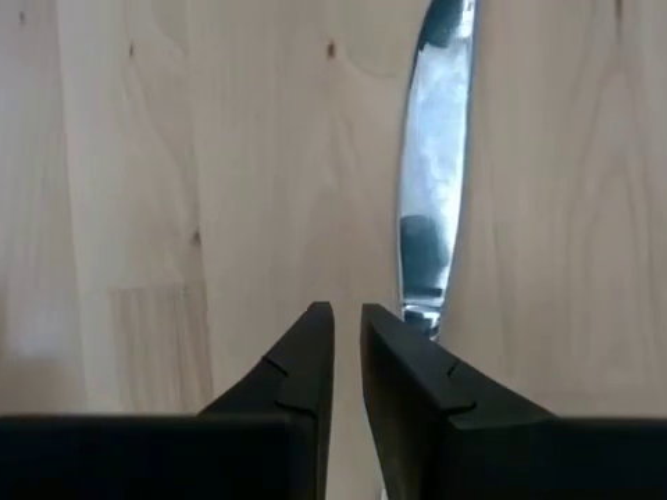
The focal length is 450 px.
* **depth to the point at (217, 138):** 14.9 cm
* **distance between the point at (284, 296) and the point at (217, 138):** 5.8 cm
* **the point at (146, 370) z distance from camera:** 14.9 cm
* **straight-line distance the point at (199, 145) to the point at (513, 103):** 10.2 cm
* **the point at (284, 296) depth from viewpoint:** 14.6 cm
